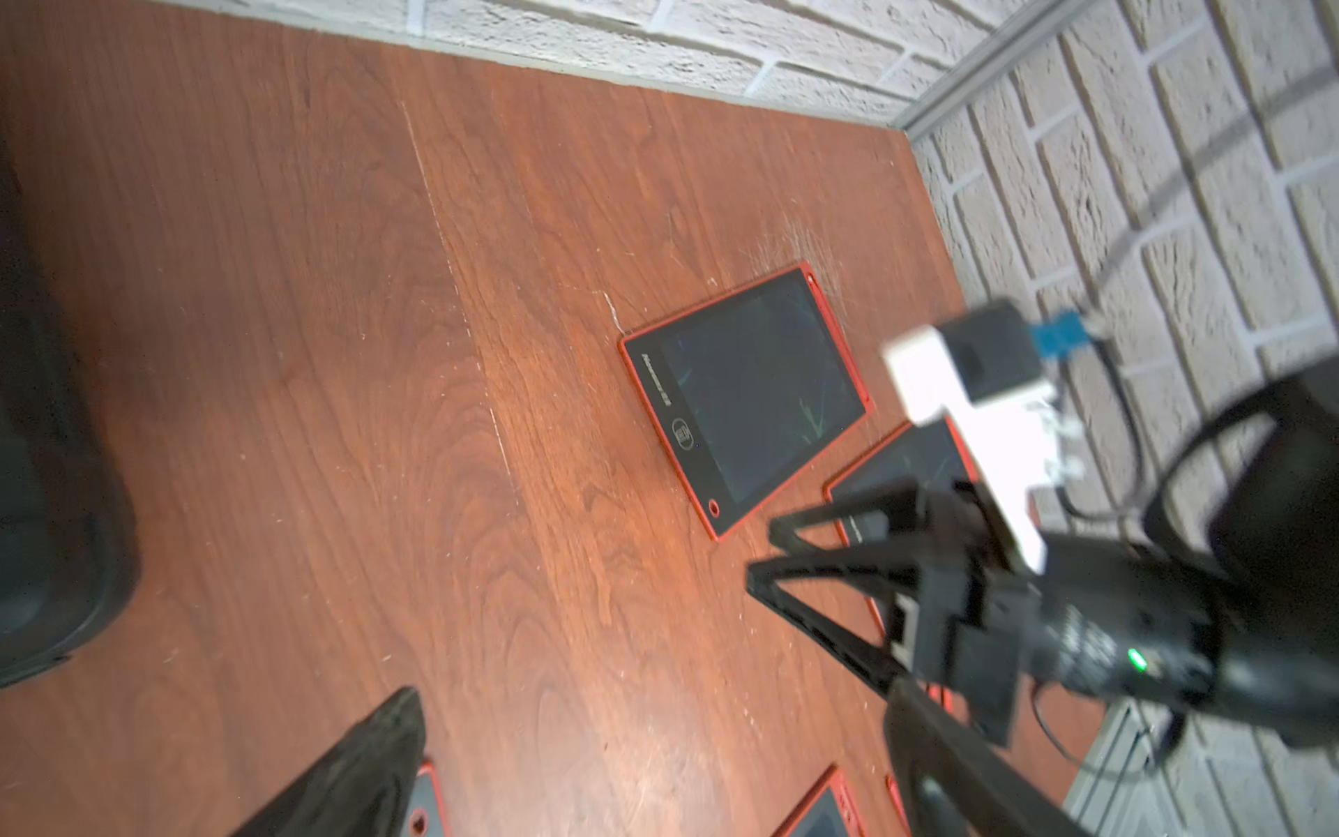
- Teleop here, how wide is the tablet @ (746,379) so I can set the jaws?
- 14 centimetres
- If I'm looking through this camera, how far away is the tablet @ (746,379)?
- 36 centimetres
